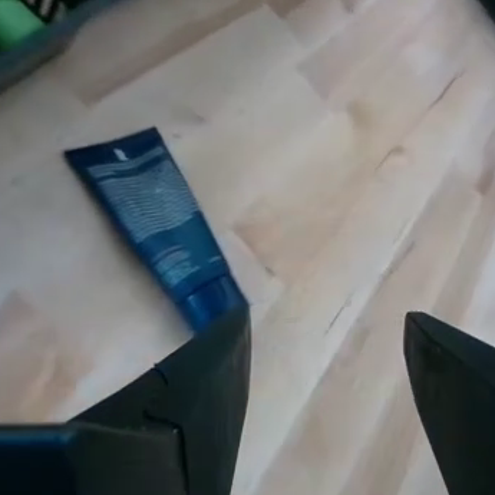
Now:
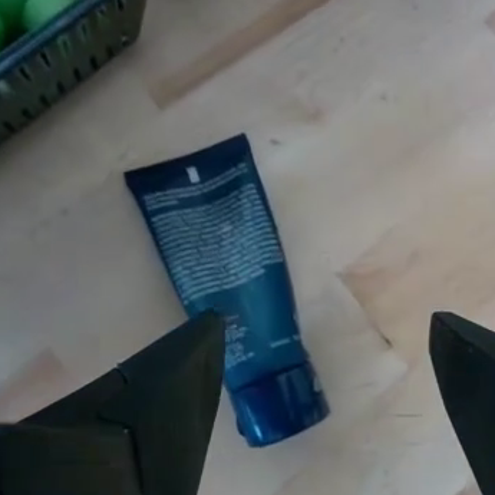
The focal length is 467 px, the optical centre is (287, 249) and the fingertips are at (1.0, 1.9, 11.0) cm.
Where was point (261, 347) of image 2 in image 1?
[203, 262]
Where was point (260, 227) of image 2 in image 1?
[182, 189]
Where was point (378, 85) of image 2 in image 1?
[238, 103]
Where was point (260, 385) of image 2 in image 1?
[202, 290]
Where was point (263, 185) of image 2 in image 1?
[176, 163]
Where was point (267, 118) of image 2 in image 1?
[168, 119]
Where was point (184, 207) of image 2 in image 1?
[120, 176]
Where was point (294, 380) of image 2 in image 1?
[223, 285]
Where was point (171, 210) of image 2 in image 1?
[111, 178]
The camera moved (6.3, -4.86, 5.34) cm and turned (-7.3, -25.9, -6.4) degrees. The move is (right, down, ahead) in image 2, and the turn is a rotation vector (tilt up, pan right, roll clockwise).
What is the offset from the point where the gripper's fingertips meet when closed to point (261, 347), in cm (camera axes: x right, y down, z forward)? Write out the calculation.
In image 1: (203, 262)
Lens distortion: small
Without the rotation = (203, 262) rotated by (7.3, 25.9, 6.4) degrees = (421, 204)
Parallax in x = 421 - 261 = 160 px
Pixels from centre = 421 - 287 = 134 px
Depth = (focal length × move right - pixels from centre × move ahead) / parallax = (467 × 6.3 - 134 × 5.34) / 160 = (2942.1 - 715.56) / 160 = 2226.54 / 160 = 13.9 cm
Right of the camera = (x - centre x) × depth / focal length = (261 - 287) × 13.9 / 467 = -0.8 cm
Down from the camera = (y - centre y) × depth / focal length = (347 - 249) × 13.9 / 467 = 2.9 cm
From the fingertips = (right, down, depth) - fingertips = (-0.8, 2.9, 13.9) - (1.0, 1.9, 11.0) = (-1.8, 1.0, 2.9) cm
Between the fingers? no
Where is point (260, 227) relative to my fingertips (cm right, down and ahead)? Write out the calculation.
In image 1: (182, 189)
Lens distortion: small
Without the rotation = (182, 189) rotated by (7.3, 25.9, 6.4) degrees = (408, 126)
Parallax in x = 408 - 260 = 148 px
Pixels from centre = 408 - 287 = 121 px
Depth = (focal length × move right - pixels from centre × move ahead) / parallax = (467 × 6.3 - 121 × 5.34) / 148 = (2942.1 - 646.14) / 148 = 2295.96 / 148 = 15.5 cm
Right of the camera = (x - centre x) × depth / focal length = (260 - 287) × 15.5 / 467 = -0.9 cm
Down from the camera = (y - centre y) × depth / focal length = (227 - 249) × 15.5 / 467 = -0.7 cm
From the fingertips = (right, down, depth) - fingertips = (-0.9, -0.7, 15.5) - (1.0, 1.9, 11.0) = (-1.9, -2.6, 4.5) cm
Between the fingers? no
